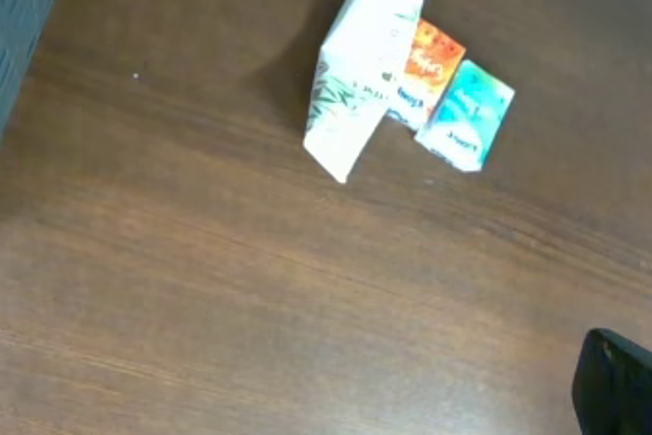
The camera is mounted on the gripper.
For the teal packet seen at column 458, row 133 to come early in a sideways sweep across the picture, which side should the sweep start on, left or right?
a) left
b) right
b

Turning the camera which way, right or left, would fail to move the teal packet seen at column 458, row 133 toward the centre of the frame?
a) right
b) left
b

